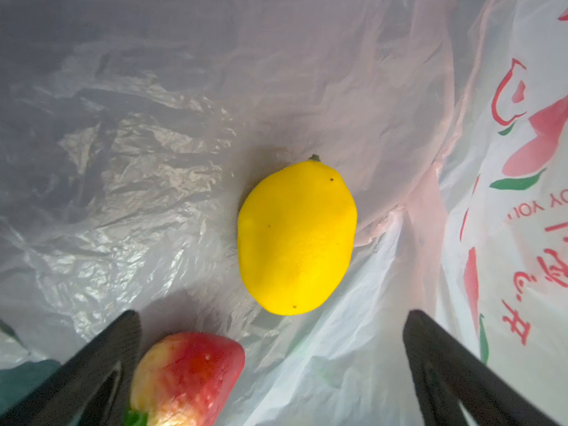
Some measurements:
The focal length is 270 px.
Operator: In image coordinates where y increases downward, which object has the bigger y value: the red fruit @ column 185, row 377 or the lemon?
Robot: The red fruit
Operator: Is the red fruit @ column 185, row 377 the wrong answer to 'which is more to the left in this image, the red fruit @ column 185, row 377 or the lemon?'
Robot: No
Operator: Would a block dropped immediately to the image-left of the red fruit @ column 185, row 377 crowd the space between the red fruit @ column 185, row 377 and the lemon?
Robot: No
